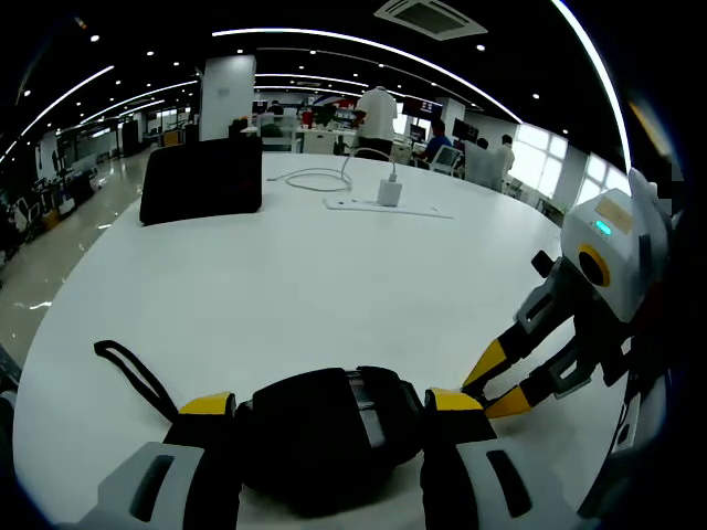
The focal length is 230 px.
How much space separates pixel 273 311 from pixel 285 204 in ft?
0.84

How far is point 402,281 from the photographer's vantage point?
0.27m

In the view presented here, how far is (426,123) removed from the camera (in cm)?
351.7

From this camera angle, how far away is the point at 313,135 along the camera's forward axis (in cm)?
282.1

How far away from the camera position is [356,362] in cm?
17.8

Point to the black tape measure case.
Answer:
(331, 435)

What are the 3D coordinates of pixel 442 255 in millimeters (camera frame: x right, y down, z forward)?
(159, -37, 336)

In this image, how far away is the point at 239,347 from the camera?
171 mm

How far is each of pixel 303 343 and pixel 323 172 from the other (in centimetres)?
56.1

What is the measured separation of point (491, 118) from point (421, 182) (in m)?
6.77

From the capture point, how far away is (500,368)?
14.1 centimetres

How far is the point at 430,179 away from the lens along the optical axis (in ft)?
2.70

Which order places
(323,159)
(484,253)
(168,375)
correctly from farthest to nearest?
(323,159)
(484,253)
(168,375)

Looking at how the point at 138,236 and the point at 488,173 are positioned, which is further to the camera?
the point at 488,173

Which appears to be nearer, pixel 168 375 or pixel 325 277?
pixel 168 375

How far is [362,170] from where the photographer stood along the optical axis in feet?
2.35

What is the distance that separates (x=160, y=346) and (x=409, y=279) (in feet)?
0.89

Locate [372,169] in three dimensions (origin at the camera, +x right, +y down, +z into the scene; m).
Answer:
(0.119, -0.391, 0.763)
